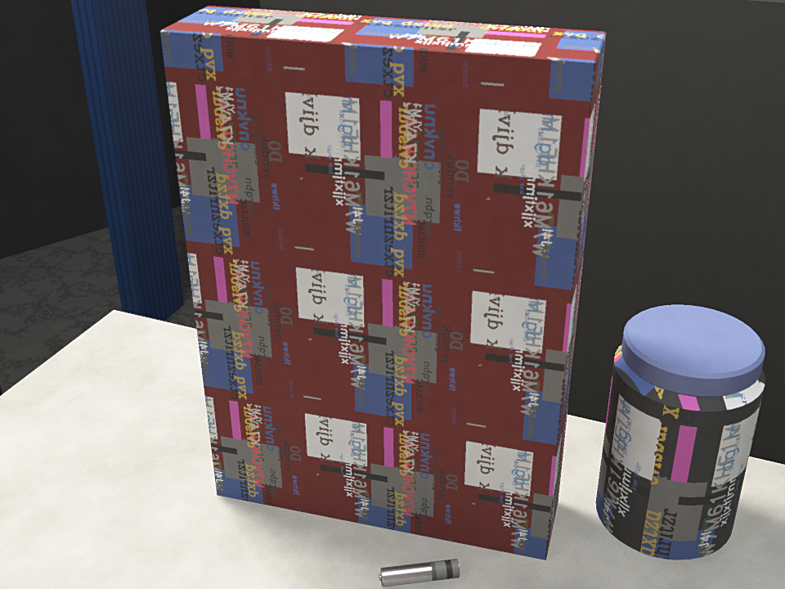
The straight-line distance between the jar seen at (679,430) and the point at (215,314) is 0.259m.
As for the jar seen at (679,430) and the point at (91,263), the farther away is the point at (91,263).
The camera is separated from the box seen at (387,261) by 0.492m.
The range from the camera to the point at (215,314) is 0.540m.
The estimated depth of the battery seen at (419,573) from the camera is 0.539m.
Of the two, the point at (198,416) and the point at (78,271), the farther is the point at (78,271).
